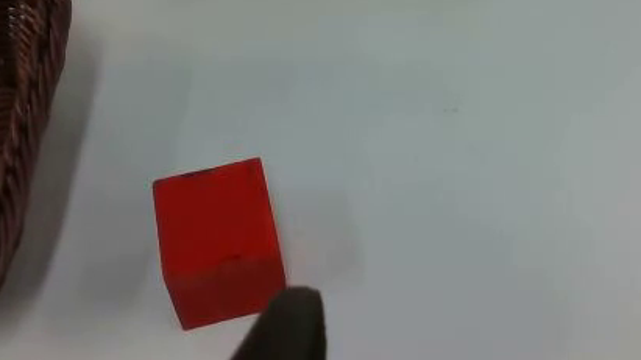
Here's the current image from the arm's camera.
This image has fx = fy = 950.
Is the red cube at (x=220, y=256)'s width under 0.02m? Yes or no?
No

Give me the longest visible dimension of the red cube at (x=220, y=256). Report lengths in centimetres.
About 7cm

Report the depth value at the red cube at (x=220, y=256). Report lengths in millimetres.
About 388mm

